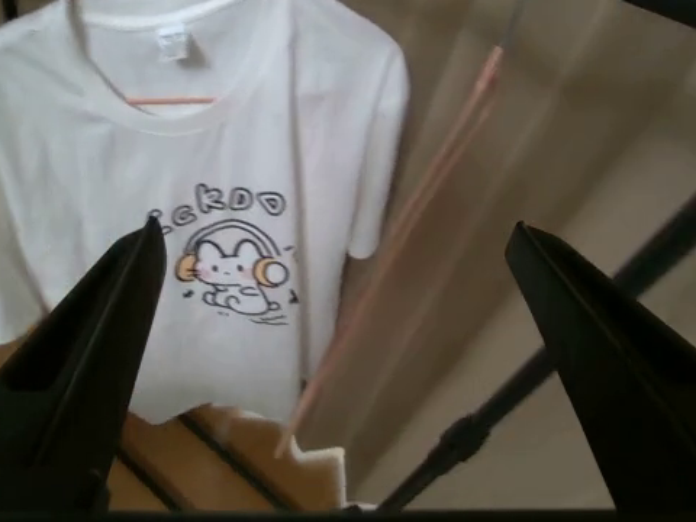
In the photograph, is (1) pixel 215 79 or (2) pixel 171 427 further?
(2) pixel 171 427

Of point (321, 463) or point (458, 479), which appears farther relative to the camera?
point (321, 463)

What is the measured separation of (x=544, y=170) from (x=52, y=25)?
461mm

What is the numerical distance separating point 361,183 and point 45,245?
371mm

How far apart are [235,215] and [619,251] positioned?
411 millimetres

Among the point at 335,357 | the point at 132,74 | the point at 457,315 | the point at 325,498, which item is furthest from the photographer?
the point at 325,498

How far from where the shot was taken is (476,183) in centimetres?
54.4

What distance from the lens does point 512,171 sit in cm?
51.0

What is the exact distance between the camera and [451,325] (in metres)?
0.681

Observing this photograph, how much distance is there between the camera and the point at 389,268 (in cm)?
69.0

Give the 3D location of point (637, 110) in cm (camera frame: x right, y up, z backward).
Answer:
(24.1, 12.5, -40.9)

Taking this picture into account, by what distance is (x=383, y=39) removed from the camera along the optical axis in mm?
470

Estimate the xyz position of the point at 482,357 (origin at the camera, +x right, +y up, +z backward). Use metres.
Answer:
(0.186, -0.135, -0.669)

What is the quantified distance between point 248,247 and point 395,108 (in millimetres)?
247

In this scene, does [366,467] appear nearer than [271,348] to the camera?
No

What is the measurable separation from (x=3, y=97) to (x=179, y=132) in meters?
0.150

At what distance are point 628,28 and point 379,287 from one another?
17.36 inches

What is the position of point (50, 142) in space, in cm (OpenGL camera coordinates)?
(-27.3, 10.8, -39.9)

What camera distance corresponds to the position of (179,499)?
3.414ft

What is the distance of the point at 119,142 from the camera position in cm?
43.0

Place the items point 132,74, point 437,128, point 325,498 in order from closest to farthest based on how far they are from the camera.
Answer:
point 132,74, point 437,128, point 325,498

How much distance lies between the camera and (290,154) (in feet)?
1.708

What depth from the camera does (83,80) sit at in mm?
373
